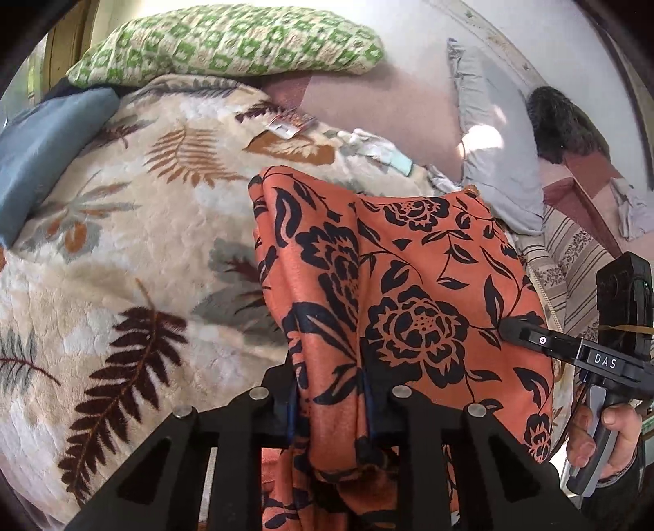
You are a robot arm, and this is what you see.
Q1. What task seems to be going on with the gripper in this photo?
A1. The gripper seems to be picking up or arranging a patterned cloth on a bed.

Q2. Say the depth of the orange floral garment near (409, 286). Answer in mm. A rough figure will do. Tell me briefly.
A2. I'd estimate 160 mm.

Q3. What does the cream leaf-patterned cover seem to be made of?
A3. It seems to be made of quilted fabric.

Q4. What distance separates the spot at pixel (200, 309) from the spot at pixel (415, 206), in mm? A rough figure will do. Tell me briefly.
A4. Estimated: 213 mm.

Q5. Please give distance of the orange floral garment near (409, 286) from the spot at pixel (260, 316). Answer in mm. A rough figure will do. Tell me briefly.
A5. Somewhere around 126 mm.

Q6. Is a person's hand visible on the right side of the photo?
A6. Yes, it is.

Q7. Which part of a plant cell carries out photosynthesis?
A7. The chloroplast

